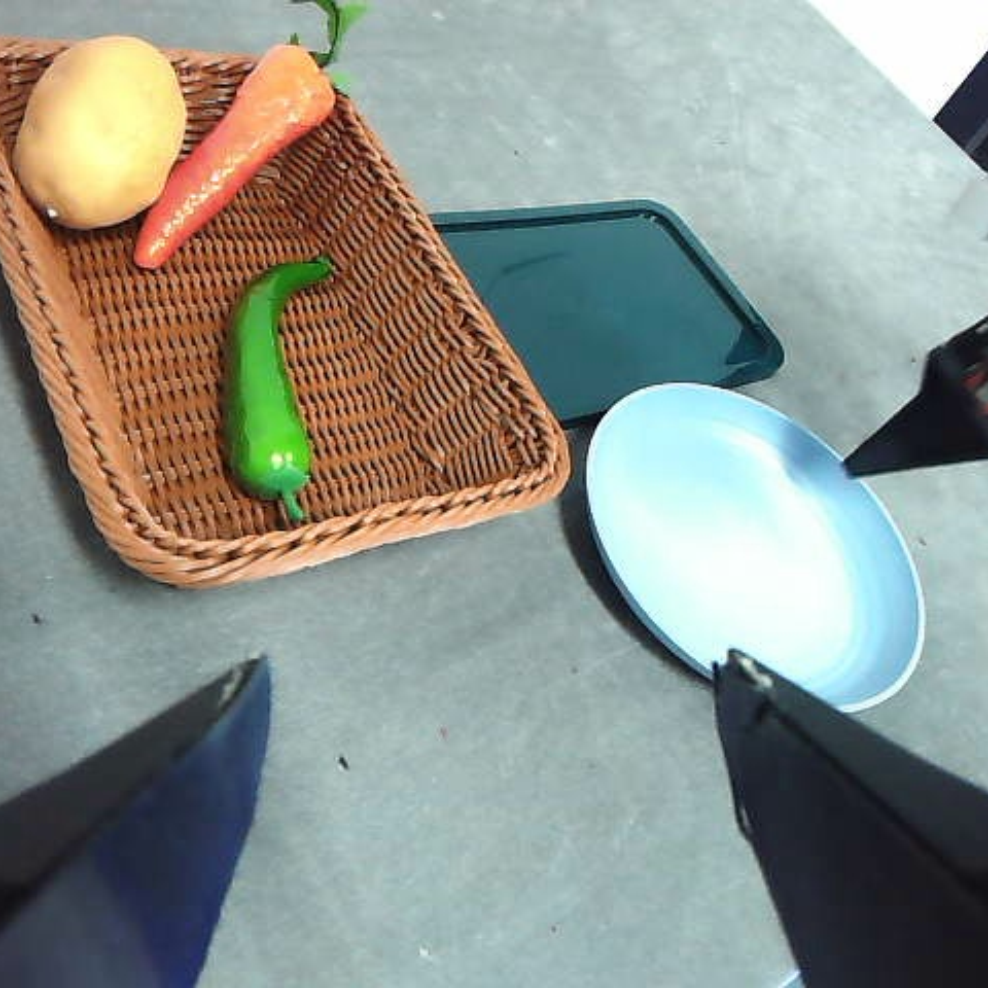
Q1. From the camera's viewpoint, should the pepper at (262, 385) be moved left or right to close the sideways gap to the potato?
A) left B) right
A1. A

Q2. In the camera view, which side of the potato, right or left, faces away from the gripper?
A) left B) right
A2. A

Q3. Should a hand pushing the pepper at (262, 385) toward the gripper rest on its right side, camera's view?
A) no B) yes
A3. A

